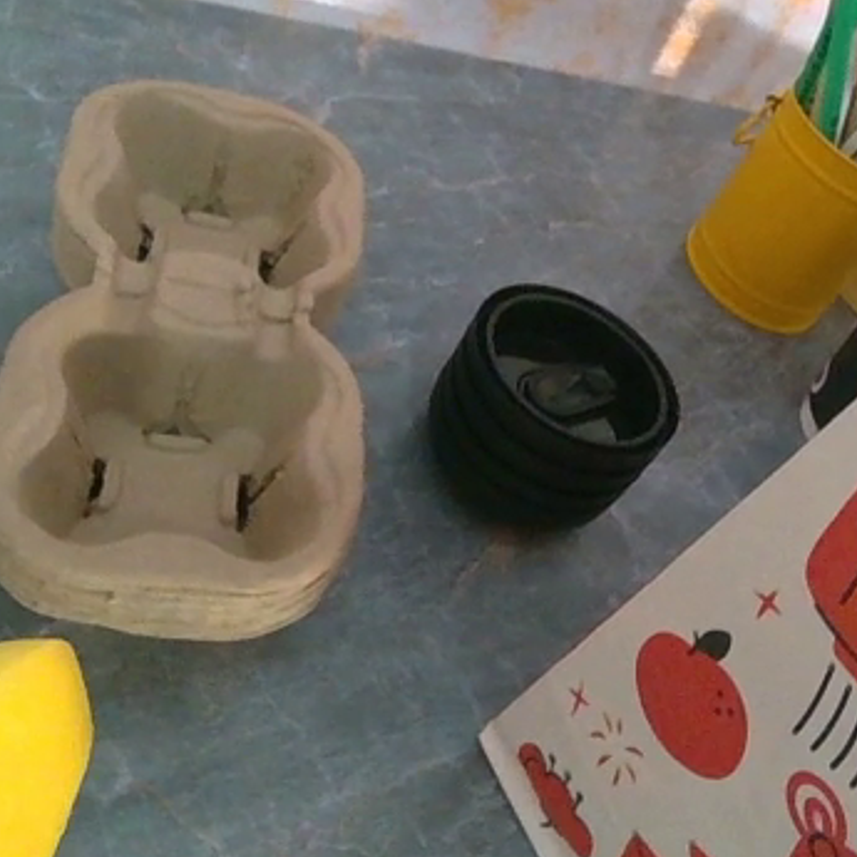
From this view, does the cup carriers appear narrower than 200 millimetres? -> yes
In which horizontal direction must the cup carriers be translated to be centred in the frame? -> right
